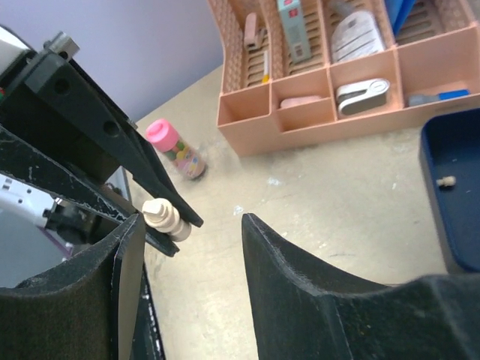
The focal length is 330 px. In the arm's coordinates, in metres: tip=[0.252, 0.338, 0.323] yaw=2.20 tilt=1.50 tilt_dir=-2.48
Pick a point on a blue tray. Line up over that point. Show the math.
Blue tray: at (463, 136)
Where the gripper would land: (322, 330)
Error right in the picture ~ 0.212 m
Error up in the picture ~ 0.197 m
Picture right, in the arm's axes = (cos(yaw), sin(yaw)) = (cos(2.20), sin(2.20)) = (-0.589, 0.808)
Picture up, in the arm's axes = (-sin(yaw), cos(yaw)) = (-0.808, -0.589)
Move = error right * picture right + error up * picture up = 0.212 * (-0.589, 0.808) + 0.197 * (-0.808, -0.589) = (-0.284, 0.055) m
New position = tip + move = (0.252, 0.338) + (-0.284, 0.055) = (-0.032, 0.393) m
Distance to move = sqrt((-0.284)**2 + 0.055**2) = 0.289 m
Lined up before the move (within 0.02 m)? 0.289 >= 0.02, so no
